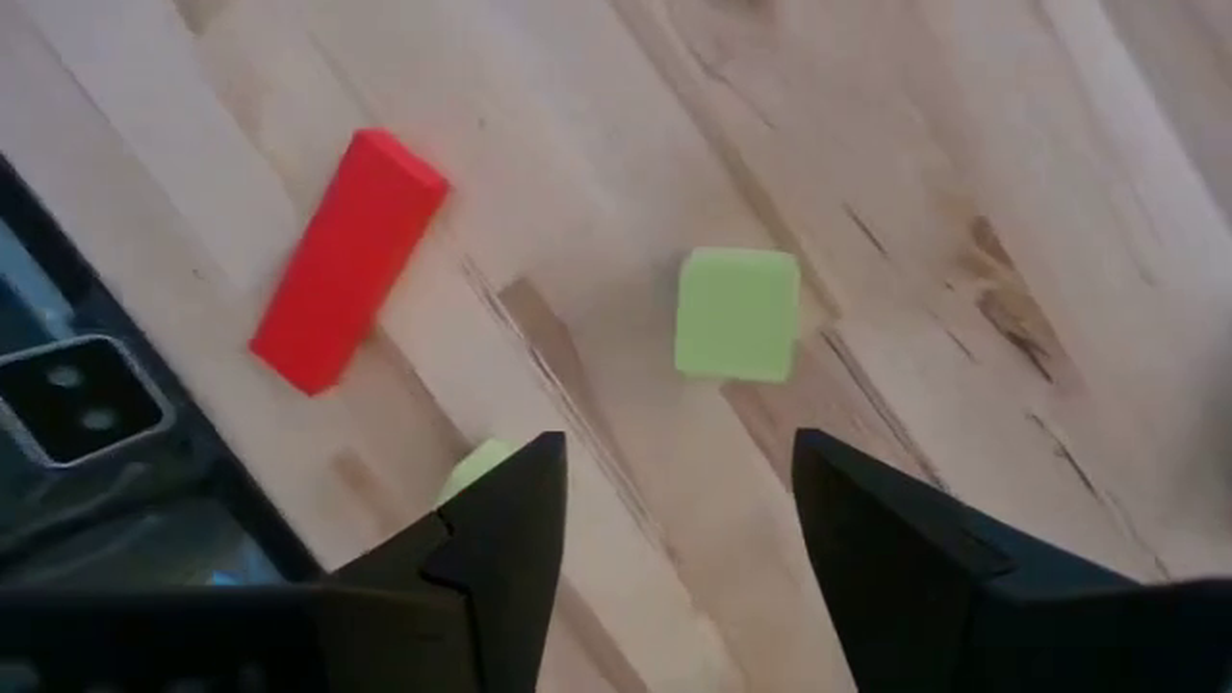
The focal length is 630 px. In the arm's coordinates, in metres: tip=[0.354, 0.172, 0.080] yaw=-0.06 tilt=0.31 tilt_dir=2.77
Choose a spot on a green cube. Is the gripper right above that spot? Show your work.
Green cube: pixel (738, 314)
Where the gripper would land: (732, 364)
Gap right in the image ≈ 0.001 m
Gap up in the image ≈ 0.014 m
Image right, in the arm's axes = (cos(yaw), sin(yaw)) = (cos(-0.06), sin(-0.06)) = (0.998, -0.060)
Image up, in the arm's axes = (-sin(yaw), cos(yaw)) = (0.060, 0.998)
Move = gap right × image right + gap up × image up = 0.001 × (0.998, -0.060) + 0.014 × (0.060, 0.998) = (0.002, 0.014) m
New position = tip + move = (0.354, 0.172) + (0.002, 0.014) = (0.356, 0.186) m
Distance to move = √(0.002² + 0.014²) = 0.014 m
Lined up (within 0.02 m)? 0.014 < 0.02, so yes
